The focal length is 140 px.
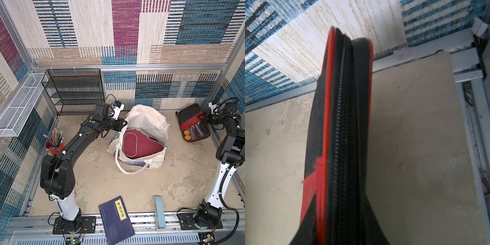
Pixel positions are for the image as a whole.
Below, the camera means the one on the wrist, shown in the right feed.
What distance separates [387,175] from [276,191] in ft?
0.728

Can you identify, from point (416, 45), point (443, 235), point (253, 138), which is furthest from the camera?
point (253, 138)

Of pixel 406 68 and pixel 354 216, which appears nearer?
pixel 354 216

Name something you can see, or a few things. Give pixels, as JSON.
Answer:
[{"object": "black-red rectangular case", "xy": [335, 127]}]

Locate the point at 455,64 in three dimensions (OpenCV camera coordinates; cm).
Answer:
(11.0, -7.0, 20.6)

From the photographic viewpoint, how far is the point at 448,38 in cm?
22.0

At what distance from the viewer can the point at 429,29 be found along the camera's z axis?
0.215 metres

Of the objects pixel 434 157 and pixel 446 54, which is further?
pixel 446 54

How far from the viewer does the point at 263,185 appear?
25.9cm

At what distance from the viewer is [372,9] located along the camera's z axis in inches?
7.19

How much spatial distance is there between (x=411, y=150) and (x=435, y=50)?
0.142m

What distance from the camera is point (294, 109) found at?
0.938 feet

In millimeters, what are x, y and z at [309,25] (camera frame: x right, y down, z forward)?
(-88, -138, 192)

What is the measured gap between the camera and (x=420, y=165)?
0.171 metres

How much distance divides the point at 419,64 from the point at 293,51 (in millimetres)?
215

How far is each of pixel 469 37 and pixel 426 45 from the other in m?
0.047

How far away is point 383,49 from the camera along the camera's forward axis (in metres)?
0.240

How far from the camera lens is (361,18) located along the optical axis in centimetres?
19.2
